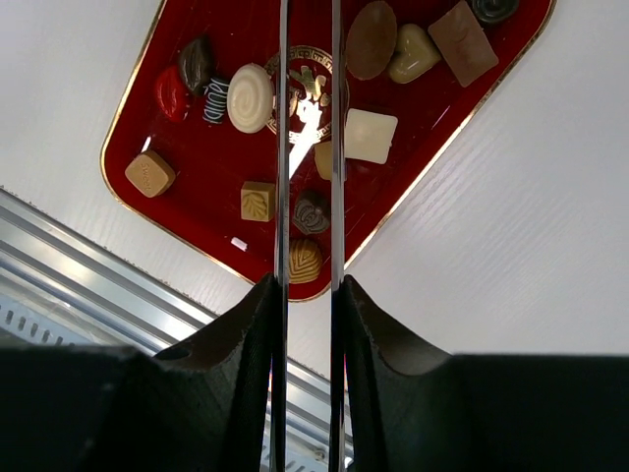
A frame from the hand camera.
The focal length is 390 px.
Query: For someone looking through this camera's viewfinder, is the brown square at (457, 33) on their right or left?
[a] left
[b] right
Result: [b]
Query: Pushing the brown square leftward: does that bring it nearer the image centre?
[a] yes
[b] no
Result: [a]
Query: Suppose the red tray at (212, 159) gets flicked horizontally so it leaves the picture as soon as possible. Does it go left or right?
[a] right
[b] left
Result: [b]
